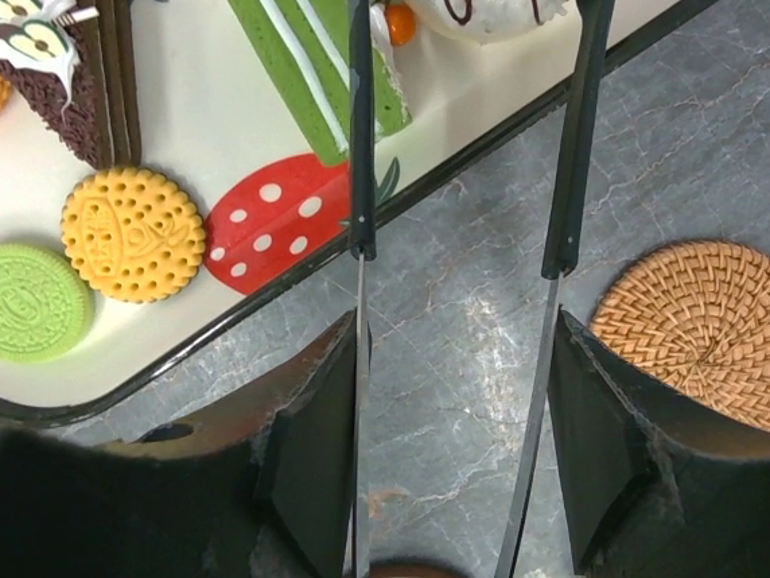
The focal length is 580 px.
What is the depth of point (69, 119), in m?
0.173
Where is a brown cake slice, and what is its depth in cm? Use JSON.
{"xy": [96, 123], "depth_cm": 17.5}
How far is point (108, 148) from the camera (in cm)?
18.3
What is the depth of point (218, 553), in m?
0.060
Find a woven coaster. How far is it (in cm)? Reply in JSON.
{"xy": [703, 318], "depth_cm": 23.3}
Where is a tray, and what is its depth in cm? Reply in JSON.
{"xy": [218, 130], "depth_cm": 20.6}
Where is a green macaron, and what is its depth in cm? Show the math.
Location: (20, 294)
Opposite edges: (23, 245), (23, 361)
Apparent span = 361 - 245 = 116 px
Real span ≈ 4.3 cm
Depth = focal length · real span / apparent span = 580 · 4.3 / 116 = 21.5 cm
